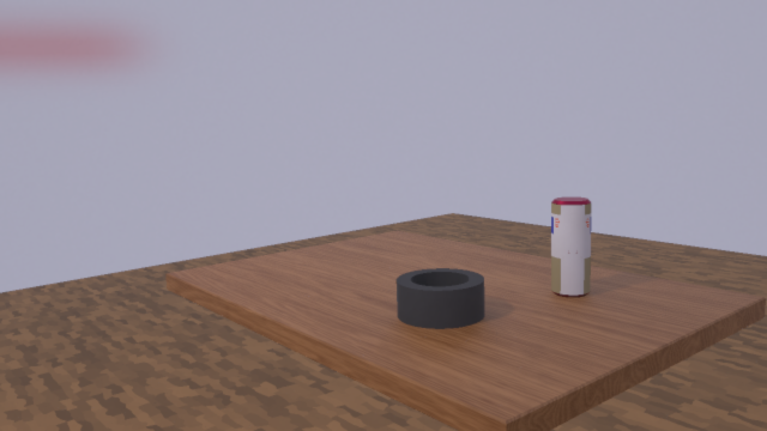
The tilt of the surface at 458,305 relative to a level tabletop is 90°.
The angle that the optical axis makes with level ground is 9°.
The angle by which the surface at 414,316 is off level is 90°.
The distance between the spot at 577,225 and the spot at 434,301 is 23.8 cm.
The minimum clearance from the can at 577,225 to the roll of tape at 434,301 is 12.2 cm.
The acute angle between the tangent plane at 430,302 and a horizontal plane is 90°.
